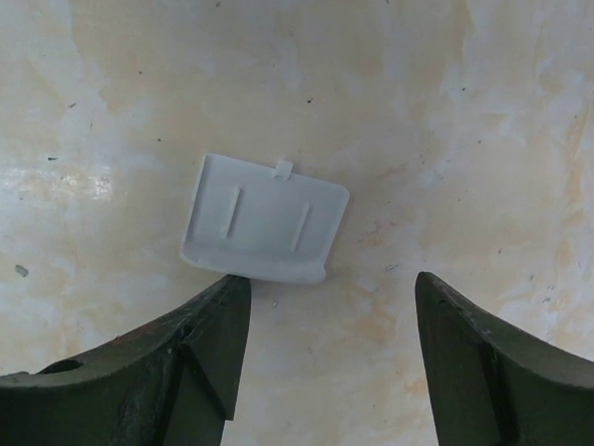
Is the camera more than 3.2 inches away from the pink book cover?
No pink book cover in view, so I can't say.
Do you have the grey battery cover in sight?
Yep
From the camera, how far is the point at <541, 235>? No need to be exact.
Approximately 7 inches
